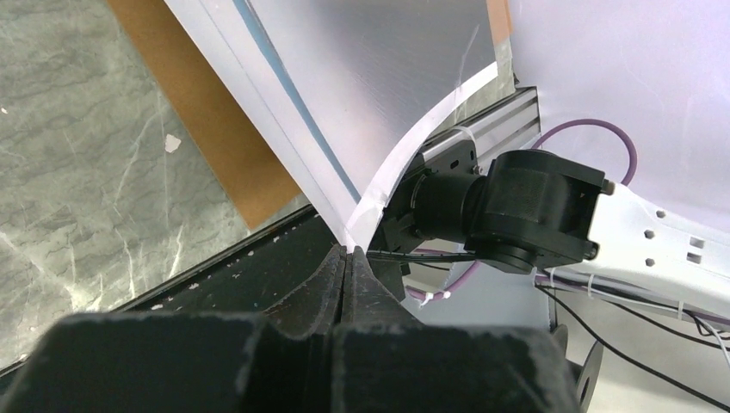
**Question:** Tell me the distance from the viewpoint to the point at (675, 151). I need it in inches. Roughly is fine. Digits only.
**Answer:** 17

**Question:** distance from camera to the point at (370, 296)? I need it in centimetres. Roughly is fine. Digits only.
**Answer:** 9

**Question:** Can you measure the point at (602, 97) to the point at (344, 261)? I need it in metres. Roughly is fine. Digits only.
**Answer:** 0.49

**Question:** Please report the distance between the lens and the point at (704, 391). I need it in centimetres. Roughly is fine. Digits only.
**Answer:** 71

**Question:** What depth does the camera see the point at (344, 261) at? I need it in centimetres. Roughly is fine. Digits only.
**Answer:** 12

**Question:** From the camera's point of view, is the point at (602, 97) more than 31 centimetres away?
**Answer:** yes

